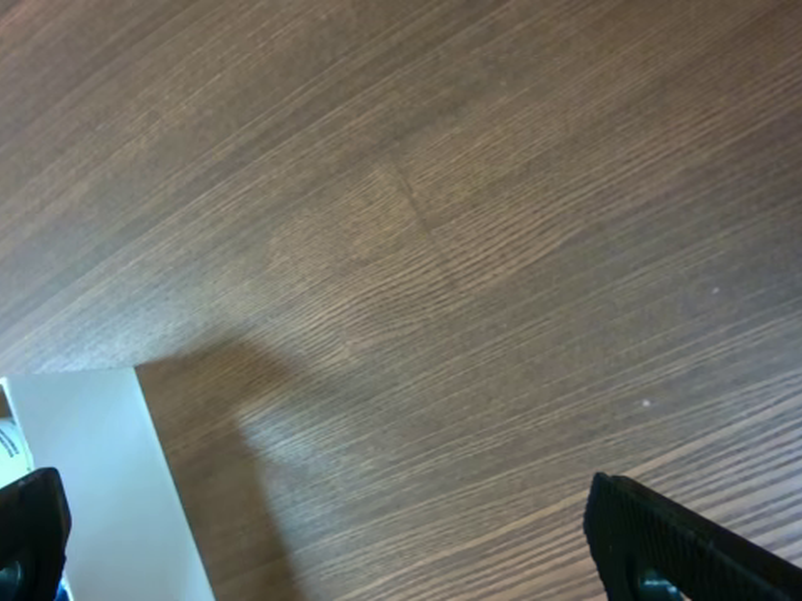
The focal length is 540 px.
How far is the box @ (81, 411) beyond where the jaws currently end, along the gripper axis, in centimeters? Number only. 18.7
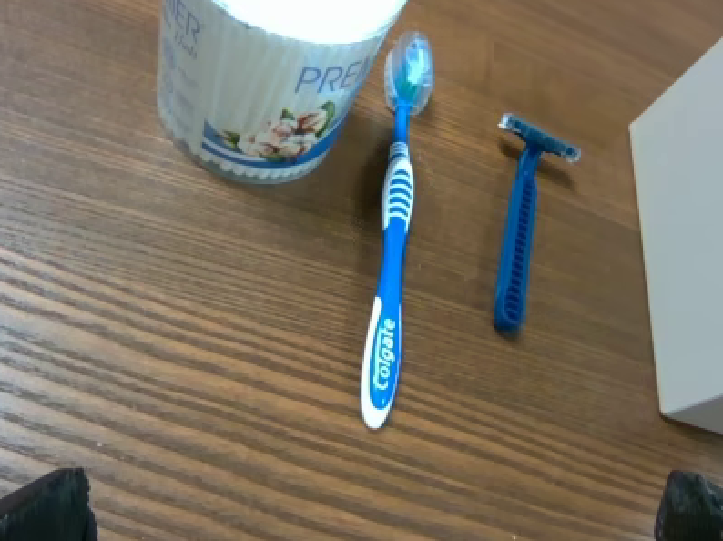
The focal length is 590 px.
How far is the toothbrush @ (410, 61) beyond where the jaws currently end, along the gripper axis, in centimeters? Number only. 22.1
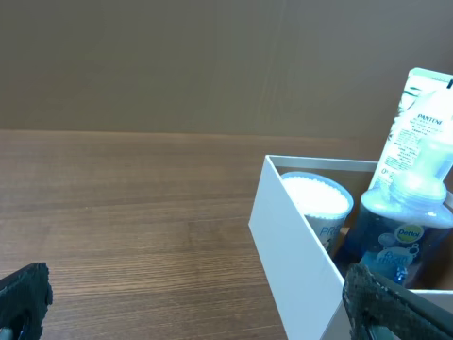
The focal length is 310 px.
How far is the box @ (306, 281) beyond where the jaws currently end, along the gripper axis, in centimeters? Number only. 10.8
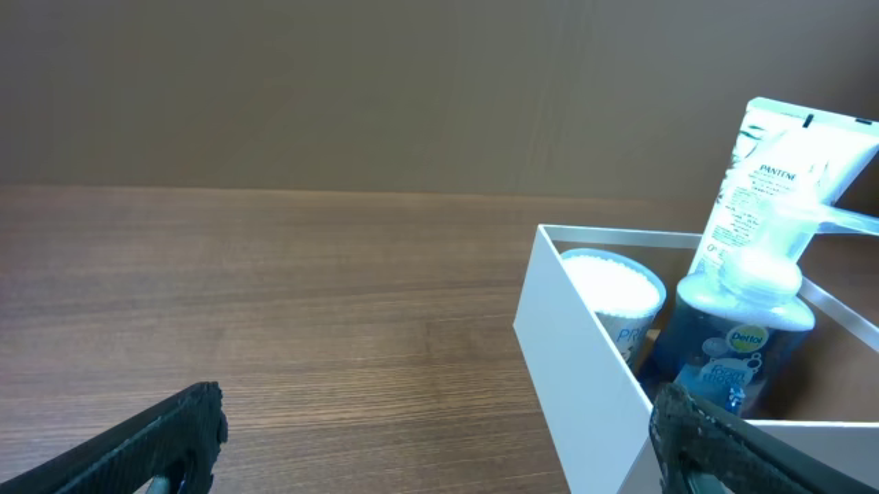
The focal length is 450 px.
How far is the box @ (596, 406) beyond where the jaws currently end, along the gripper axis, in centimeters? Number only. 10.8
